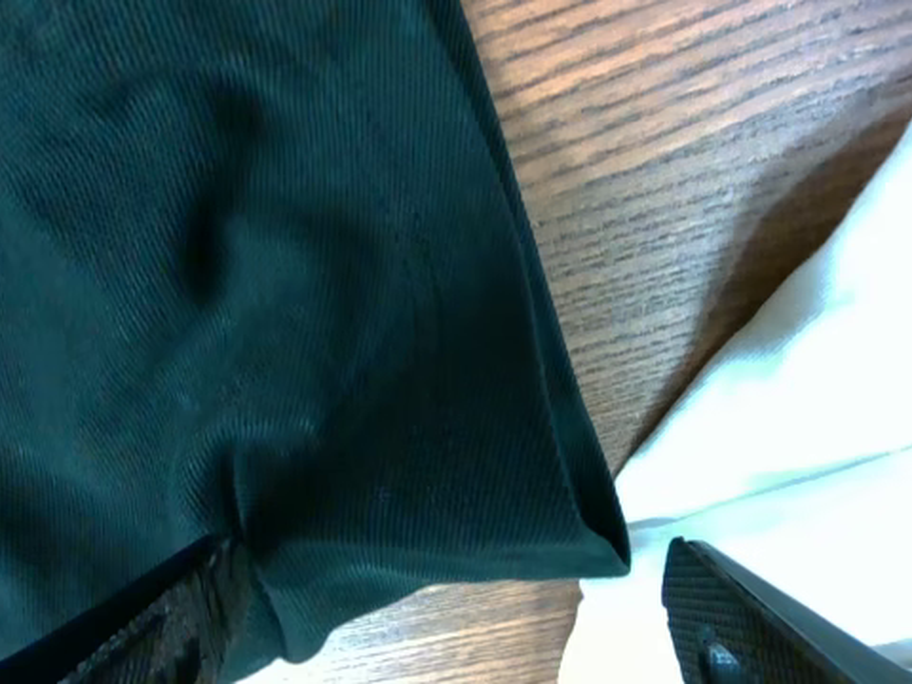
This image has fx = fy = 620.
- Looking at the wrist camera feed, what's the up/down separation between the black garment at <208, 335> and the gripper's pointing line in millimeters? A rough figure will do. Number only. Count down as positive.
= -23
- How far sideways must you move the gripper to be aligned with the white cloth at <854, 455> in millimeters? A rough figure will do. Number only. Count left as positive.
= -80
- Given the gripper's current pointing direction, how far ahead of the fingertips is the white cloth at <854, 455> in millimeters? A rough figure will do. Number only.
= 31
